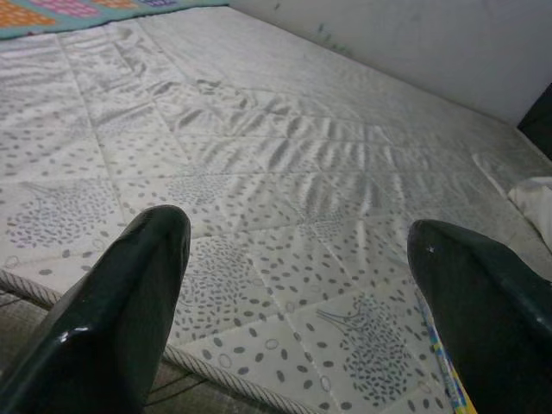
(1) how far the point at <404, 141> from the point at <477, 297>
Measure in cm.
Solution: 79.2 cm
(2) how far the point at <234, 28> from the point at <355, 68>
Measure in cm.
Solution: 44.8 cm
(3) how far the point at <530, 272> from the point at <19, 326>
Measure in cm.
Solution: 30.9 cm
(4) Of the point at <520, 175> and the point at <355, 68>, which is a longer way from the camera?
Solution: the point at <355, 68>
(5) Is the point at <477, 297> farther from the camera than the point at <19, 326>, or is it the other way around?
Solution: the point at <19, 326>
